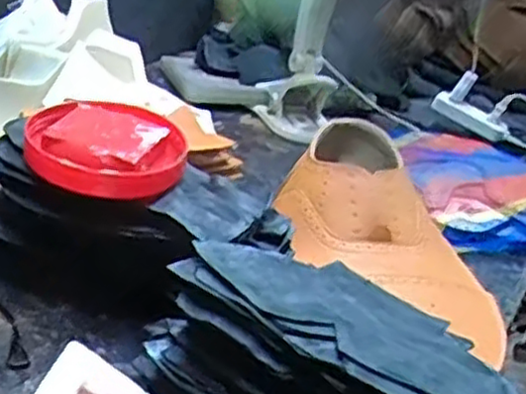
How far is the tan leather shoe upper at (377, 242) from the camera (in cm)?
68.6
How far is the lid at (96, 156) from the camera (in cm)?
56.3
